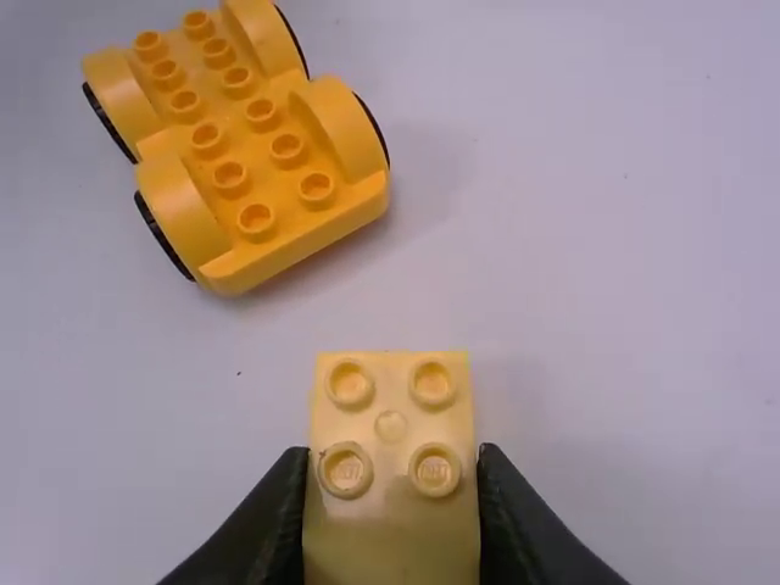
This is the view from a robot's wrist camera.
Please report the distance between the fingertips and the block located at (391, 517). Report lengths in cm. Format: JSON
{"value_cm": 1.3}
